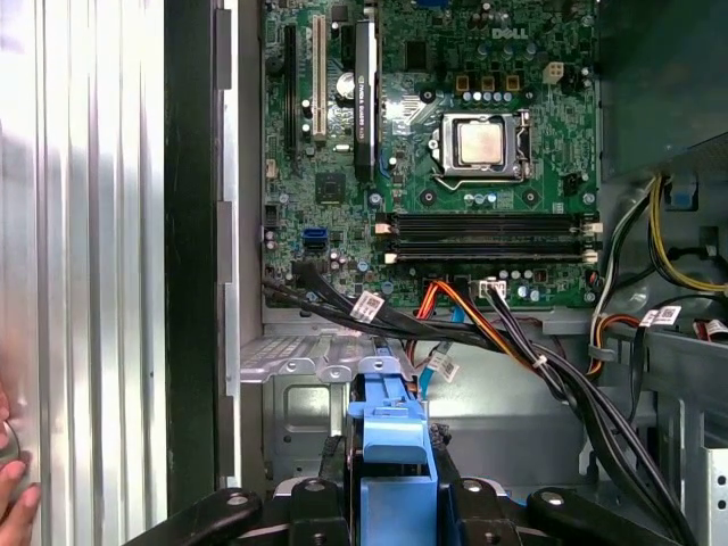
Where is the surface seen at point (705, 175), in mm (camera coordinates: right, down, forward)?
(246, -74, 320)

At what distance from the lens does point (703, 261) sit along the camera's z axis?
0.338m

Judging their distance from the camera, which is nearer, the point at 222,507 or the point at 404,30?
the point at 222,507

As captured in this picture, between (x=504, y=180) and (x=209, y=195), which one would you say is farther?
(x=504, y=180)

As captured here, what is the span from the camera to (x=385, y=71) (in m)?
0.328

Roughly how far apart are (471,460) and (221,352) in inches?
9.71

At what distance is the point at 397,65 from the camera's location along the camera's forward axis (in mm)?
328

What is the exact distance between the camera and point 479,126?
12.76 inches

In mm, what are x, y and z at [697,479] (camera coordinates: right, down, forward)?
(143, 86, 191)

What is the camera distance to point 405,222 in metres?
0.319

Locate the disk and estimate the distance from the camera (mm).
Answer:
[393,438], 121 mm

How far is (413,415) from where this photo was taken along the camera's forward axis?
13.0 centimetres

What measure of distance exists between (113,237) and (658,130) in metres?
0.385

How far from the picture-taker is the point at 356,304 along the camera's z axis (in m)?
0.258

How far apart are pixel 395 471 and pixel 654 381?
22.1 cm

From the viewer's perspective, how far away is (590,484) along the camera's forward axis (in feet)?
1.124

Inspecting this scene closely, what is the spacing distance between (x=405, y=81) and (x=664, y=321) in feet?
0.763
